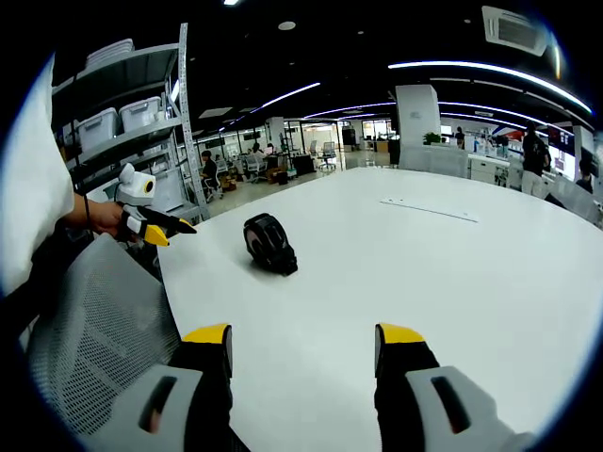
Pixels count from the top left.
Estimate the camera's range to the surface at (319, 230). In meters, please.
Roughly 0.434 meters.
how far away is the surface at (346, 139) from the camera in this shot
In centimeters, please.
Looks like 500.5 centimeters.
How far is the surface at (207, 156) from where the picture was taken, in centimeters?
Roughly 420.3 centimeters.
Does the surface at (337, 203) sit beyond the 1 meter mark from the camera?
No
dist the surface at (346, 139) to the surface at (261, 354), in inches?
I'd say 222.7 inches.
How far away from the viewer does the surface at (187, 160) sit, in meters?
I'd say 0.895 meters.
